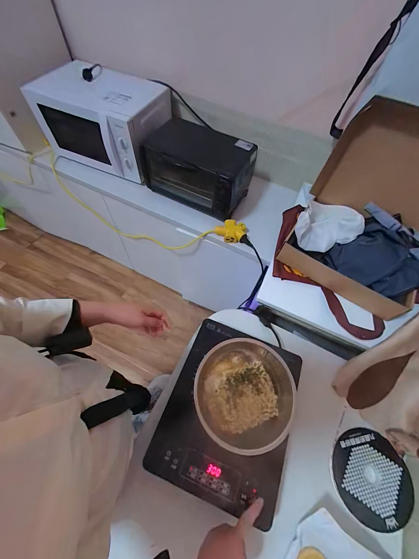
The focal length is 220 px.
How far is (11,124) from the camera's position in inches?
33.88

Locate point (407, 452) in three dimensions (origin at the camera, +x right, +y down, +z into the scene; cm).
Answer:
(47.7, 41.5, 53.5)

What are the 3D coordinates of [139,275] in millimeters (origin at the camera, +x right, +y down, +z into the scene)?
(-469, -30, 1494)

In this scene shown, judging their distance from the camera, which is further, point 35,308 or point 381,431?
point 381,431

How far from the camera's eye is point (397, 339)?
0.560 metres

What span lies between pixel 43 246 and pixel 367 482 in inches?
74.45

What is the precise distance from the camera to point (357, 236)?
2.162 feet

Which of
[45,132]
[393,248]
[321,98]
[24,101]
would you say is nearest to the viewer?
[393,248]

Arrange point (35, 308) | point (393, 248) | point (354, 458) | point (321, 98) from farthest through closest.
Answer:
point (321, 98) > point (393, 248) > point (354, 458) > point (35, 308)

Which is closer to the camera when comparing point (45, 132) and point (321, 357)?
point (321, 357)

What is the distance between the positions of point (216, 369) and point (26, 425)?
0.380 meters

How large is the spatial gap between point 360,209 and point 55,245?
1.715m

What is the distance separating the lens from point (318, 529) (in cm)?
43.5

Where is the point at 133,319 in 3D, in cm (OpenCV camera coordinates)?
(-15.8, 8.3, 46.3)

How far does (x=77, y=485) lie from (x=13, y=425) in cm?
11.1

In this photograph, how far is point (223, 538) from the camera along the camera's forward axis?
0.378 meters

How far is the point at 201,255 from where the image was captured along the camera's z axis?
4.687 ft

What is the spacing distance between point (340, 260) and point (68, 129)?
1048 mm

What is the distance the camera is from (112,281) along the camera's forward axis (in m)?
1.475

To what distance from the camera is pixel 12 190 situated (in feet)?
4.480

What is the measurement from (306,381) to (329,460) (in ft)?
0.550

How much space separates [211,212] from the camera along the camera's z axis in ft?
2.786

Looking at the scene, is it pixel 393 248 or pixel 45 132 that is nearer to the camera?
pixel 393 248
